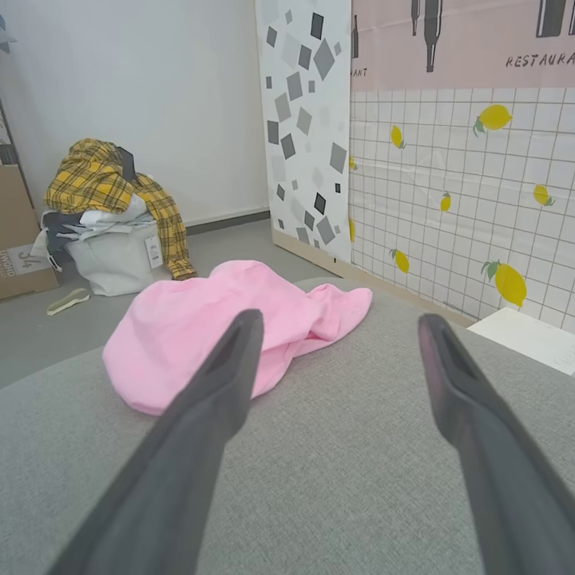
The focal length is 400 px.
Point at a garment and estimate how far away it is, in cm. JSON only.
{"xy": [179, 316], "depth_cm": 37.3}
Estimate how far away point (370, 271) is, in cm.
131.1
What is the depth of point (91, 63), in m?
1.51
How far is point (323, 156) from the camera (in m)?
1.33
